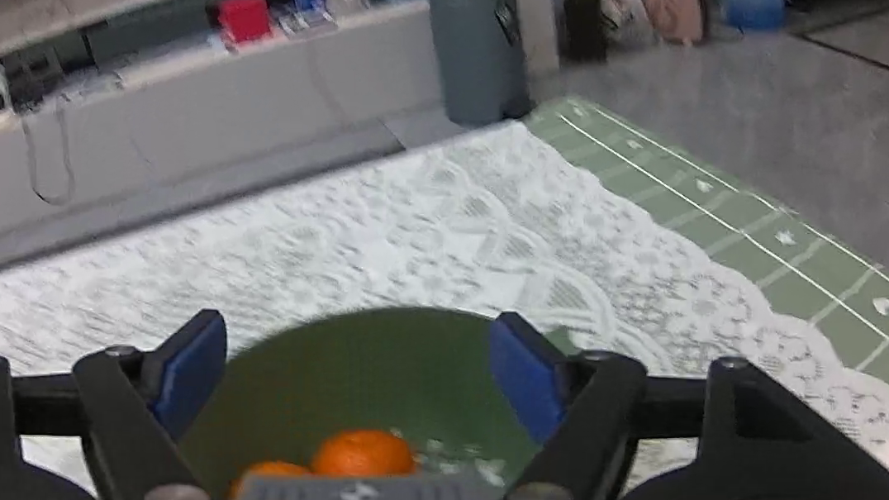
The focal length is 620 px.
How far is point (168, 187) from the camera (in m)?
1.745
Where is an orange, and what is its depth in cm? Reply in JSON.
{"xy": [366, 450], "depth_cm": 26.5}
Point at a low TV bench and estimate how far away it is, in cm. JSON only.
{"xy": [122, 124], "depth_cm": 166.4}
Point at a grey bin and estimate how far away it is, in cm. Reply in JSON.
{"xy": [477, 50], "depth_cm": 159.9}
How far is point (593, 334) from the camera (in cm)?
35.4
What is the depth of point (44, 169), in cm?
164.8
